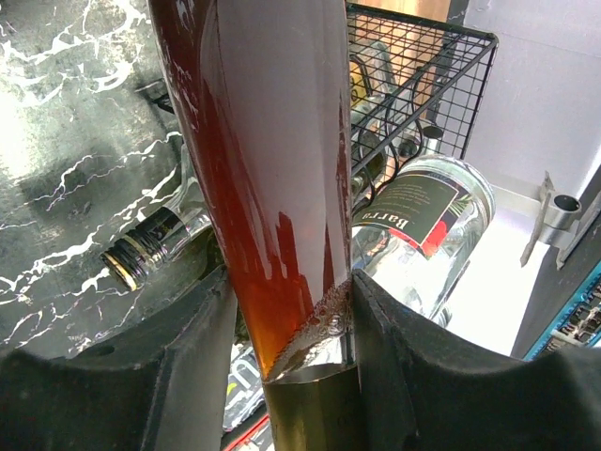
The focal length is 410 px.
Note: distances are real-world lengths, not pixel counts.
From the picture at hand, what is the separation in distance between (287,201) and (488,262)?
0.748 metres

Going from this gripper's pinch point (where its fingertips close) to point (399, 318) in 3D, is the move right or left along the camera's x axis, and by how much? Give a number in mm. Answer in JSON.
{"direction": "right", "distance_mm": 27}

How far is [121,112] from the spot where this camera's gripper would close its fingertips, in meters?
0.174

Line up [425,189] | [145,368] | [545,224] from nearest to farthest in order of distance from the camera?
[145,368] → [425,189] → [545,224]

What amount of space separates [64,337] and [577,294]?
0.442 metres

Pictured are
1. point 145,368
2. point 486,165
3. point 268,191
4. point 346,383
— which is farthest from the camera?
point 486,165

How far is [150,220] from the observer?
0.244 meters

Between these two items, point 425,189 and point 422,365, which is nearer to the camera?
point 422,365

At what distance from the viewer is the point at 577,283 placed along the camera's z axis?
387mm

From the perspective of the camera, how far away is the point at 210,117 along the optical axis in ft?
0.322

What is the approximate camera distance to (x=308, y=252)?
11.5 cm

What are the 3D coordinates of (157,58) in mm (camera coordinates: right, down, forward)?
(-90, -105, 254)

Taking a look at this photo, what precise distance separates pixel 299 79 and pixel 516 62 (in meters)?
0.625

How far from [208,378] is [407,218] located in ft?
0.720

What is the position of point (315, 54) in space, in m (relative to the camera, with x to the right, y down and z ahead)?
(0.004, -0.040, 0.094)

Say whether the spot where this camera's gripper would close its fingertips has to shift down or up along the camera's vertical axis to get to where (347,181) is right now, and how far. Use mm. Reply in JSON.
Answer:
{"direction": "up", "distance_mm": 32}

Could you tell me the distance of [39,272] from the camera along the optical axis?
0.842 feet

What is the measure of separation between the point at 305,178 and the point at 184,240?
0.550 ft

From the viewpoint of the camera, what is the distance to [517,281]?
0.717 metres

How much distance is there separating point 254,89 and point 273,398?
0.320 ft

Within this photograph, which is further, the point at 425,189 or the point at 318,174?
the point at 425,189

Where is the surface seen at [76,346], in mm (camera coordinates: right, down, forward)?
(-172, 93, 308)

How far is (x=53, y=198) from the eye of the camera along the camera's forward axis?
242 mm

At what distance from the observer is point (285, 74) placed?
93mm

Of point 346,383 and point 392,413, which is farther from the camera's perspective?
point 346,383

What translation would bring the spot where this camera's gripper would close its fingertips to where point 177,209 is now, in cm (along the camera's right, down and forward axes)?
(-7.3, -2.9, 10.3)

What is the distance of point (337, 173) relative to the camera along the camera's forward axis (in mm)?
111
